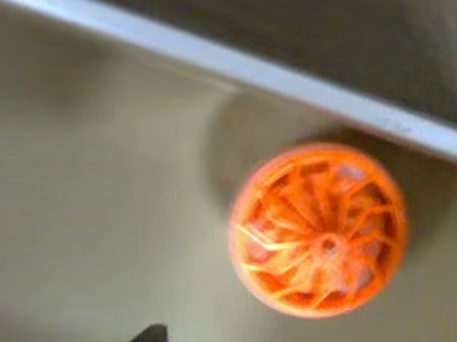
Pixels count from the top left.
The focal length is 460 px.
How broad is the orange spoked disc at (319, 209) (mm)?
Answer:
54
Tell me the distance between the camera and the orange spoked disc at (319, 209). Report lengths in mm.
Answer:
136
